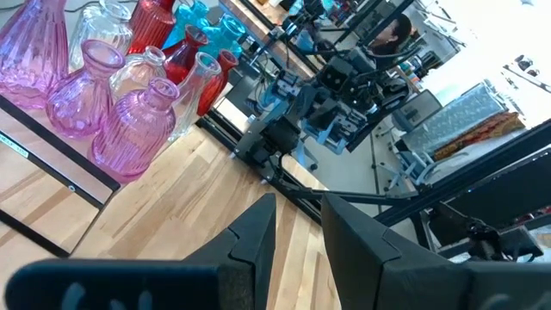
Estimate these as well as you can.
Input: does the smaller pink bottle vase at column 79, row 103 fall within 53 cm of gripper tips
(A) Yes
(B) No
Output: A
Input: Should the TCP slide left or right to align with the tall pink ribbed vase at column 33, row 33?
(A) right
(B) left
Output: B
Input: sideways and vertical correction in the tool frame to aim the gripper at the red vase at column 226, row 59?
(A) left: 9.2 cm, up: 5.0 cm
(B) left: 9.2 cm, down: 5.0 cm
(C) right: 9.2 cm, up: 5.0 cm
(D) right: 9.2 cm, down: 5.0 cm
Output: A
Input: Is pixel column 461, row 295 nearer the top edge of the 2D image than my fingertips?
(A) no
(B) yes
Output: A
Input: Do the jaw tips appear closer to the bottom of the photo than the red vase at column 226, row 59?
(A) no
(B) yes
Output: B
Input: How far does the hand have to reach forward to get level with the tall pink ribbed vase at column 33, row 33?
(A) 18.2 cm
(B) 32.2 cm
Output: A
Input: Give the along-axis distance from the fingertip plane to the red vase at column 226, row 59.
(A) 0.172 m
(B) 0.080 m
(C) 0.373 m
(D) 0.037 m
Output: C
